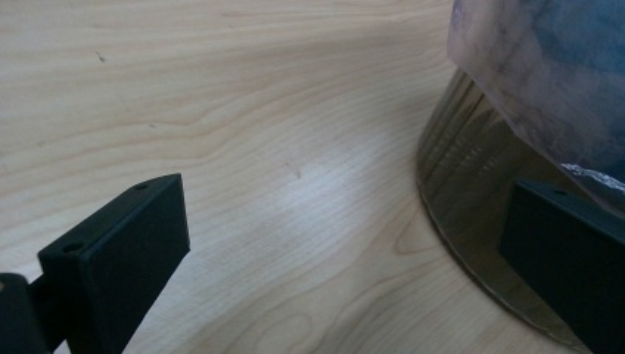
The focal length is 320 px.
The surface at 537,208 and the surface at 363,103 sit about 15.6 centimeters from each other.
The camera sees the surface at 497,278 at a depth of 14.3 centimeters.
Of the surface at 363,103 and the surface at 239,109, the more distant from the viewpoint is the surface at 363,103.
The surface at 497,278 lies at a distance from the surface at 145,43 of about 24.7 centimeters.
